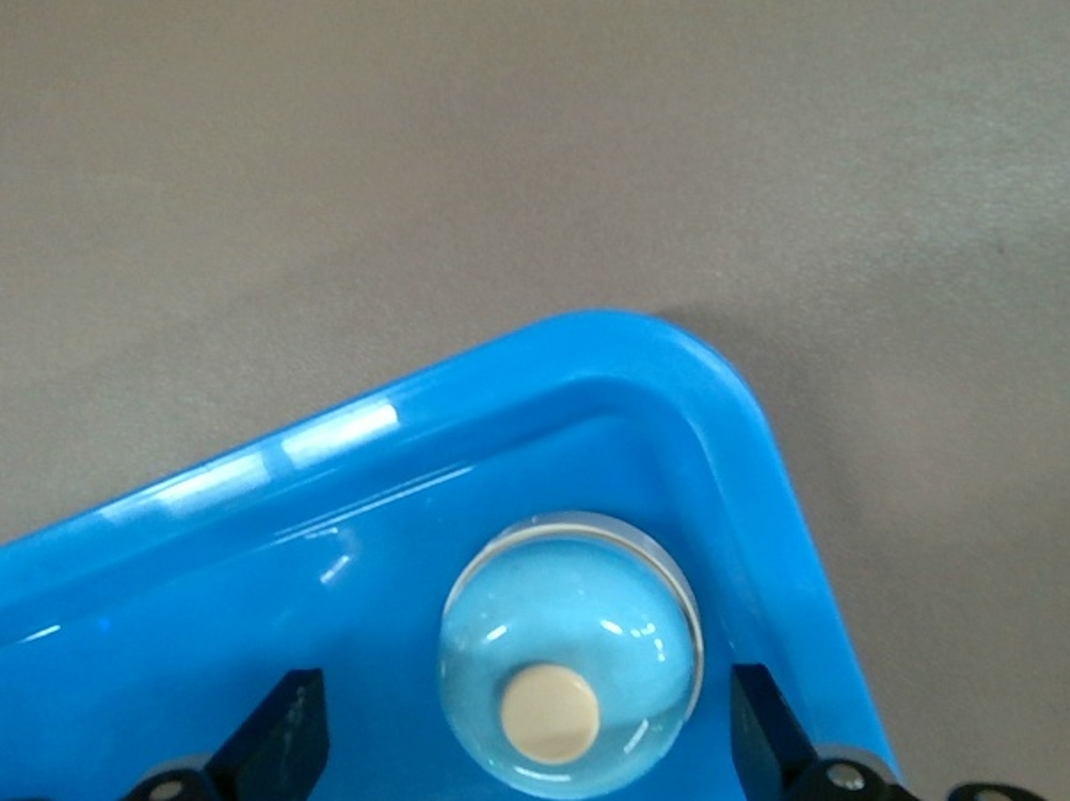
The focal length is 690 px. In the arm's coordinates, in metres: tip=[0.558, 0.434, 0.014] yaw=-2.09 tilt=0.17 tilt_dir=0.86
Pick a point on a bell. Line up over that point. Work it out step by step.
Bell: pixel (569, 677)
Where the gripper would land: (527, 679)
Gap right in the picture ≈ 0.015 m
Gap up in the picture ≈ 0.012 m
Picture right, in the arm's axes = (cos(yaw), sin(yaw)) = (cos(-2.09), sin(-2.09)) = (-0.496, -0.868)
Picture up, in the arm's axes = (-sin(yaw), cos(yaw)) = (0.868, -0.496)
Move = gap right · picture right + gap up · picture up = 0.015 · (-0.496, -0.868) + 0.012 · (0.868, -0.496) = (0.003, -0.019) m
Goal = tip + move = (0.558, 0.434) + (0.003, -0.019) = (0.561, 0.415) m
Length of the move = √(0.003² + (-0.019)²) = 0.019 m
Already lined up (within 0.02 m)? 0.019 < 0.02, so yes
